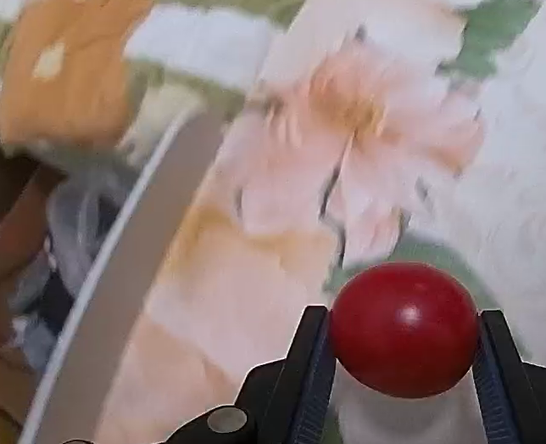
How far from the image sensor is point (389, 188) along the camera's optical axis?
0.186 meters

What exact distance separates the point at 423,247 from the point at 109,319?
0.108 m

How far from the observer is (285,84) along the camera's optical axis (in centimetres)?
21.0

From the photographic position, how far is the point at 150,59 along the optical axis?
0.497 m

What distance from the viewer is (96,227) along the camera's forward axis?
619 millimetres

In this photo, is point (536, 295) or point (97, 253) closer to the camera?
point (536, 295)

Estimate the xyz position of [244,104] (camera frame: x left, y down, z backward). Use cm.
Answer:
(1.2, -4.6, -20.3)

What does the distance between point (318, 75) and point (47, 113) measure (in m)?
0.421

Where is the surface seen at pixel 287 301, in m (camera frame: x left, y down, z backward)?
(-0.005, 0.027, -0.176)

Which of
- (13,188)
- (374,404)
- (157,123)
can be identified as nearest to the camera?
(374,404)

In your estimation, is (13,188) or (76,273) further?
(13,188)

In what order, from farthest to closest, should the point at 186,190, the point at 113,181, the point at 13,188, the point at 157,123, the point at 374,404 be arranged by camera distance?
the point at 13,188 → the point at 113,181 → the point at 157,123 → the point at 186,190 → the point at 374,404

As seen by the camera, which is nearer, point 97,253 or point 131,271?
point 131,271

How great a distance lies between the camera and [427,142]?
19.1cm

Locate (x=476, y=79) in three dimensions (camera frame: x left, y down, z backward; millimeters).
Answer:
(-83, -59, -199)

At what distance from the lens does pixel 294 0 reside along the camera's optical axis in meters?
0.479

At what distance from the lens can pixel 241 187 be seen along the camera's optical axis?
0.636 ft

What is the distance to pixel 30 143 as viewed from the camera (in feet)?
1.830

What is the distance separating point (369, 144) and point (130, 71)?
0.380 m

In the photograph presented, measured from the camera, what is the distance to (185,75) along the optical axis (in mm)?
479

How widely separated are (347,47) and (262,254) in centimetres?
9.7

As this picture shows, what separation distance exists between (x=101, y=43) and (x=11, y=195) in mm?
532

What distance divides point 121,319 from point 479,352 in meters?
0.113
